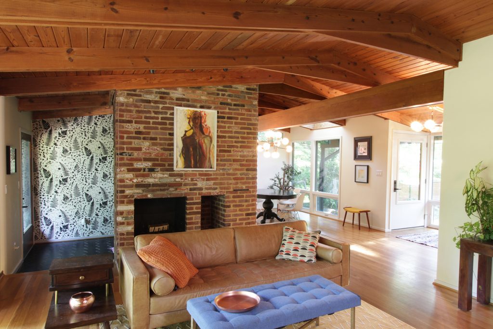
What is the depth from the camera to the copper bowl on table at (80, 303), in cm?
242.6
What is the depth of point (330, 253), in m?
3.57
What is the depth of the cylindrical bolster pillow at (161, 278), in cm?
268.4
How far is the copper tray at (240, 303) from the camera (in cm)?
243.9
